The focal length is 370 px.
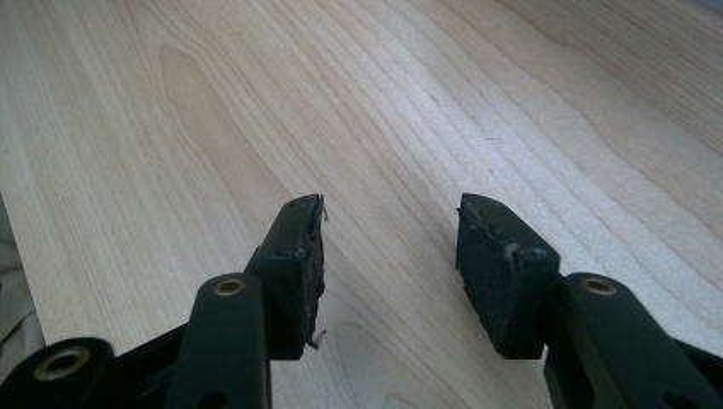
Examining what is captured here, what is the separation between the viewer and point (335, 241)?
0.469 feet

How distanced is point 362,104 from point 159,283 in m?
0.12

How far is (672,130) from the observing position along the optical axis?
11.8 cm

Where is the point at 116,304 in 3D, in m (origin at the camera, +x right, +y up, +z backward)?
(-0.111, -0.046, -0.168)

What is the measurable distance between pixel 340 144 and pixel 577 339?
0.11m

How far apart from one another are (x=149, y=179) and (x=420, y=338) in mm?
146

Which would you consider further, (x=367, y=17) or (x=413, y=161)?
(x=367, y=17)

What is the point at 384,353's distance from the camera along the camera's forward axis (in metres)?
0.13

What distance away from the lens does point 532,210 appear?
0.409 ft

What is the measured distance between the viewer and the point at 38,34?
9.26 inches

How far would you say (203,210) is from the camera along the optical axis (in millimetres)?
165

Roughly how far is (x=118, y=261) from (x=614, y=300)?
192 millimetres

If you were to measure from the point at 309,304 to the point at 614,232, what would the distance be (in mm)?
98

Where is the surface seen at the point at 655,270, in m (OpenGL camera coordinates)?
(0.089, -0.020, -0.111)

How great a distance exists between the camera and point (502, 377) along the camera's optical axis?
11.6 centimetres

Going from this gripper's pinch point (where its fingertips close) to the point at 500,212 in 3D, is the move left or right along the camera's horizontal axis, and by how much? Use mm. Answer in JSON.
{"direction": "right", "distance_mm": 24}

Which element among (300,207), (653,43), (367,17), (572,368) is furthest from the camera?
(367,17)

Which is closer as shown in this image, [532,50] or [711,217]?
[711,217]

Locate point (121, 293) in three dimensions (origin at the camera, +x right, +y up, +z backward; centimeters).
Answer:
(-10.9, -4.1, -16.8)

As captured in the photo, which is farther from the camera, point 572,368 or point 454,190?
point 454,190

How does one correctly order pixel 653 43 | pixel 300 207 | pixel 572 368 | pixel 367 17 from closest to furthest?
pixel 572 368
pixel 300 207
pixel 653 43
pixel 367 17

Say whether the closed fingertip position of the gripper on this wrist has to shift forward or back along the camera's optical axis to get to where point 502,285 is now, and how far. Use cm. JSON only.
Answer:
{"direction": "back", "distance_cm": 3.7}

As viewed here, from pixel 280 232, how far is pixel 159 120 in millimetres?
142

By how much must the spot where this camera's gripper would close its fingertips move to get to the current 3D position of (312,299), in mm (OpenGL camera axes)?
(-20, -15, 26)

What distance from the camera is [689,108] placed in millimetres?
118

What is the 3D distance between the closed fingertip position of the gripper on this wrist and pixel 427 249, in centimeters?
2.6

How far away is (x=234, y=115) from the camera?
0.567ft
